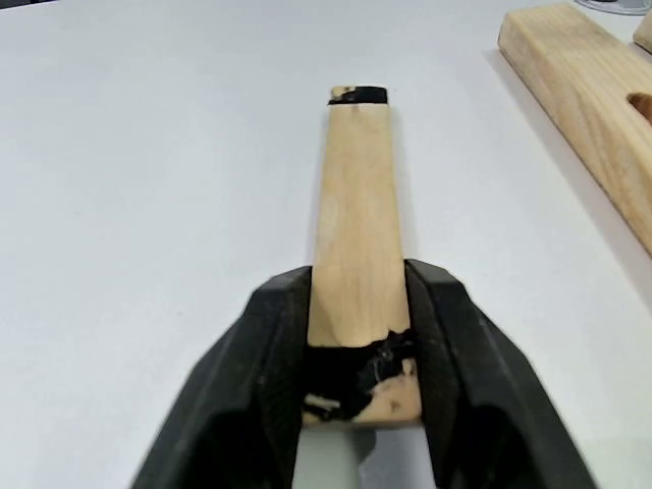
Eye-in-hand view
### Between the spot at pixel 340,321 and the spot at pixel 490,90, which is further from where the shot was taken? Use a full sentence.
Checking the spot at pixel 490,90 against the spot at pixel 340,321, the farther from the camera turns out to be the spot at pixel 490,90.

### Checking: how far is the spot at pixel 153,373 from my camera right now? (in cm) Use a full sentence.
In this image, the depth of the spot at pixel 153,373 is roughly 9.5 centimetres.

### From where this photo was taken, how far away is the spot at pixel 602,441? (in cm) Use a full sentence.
The depth at the spot at pixel 602,441 is 7.8 centimetres.

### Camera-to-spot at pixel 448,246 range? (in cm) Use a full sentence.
Along the camera's viewing axis, the spot at pixel 448,246 is 11.5 centimetres out.

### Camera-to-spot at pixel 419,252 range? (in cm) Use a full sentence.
In this image, the depth of the spot at pixel 419,252 is roughly 11.4 centimetres.

